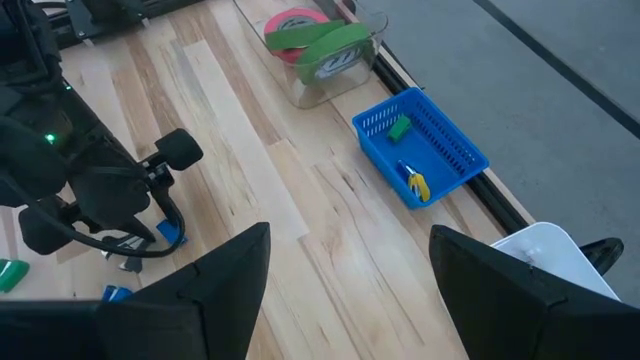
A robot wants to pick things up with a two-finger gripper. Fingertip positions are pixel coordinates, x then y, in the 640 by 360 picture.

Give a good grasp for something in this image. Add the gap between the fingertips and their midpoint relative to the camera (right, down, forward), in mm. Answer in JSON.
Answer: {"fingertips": [[365, 181], [400, 165]], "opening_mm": 56, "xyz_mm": [85, -11, 444]}

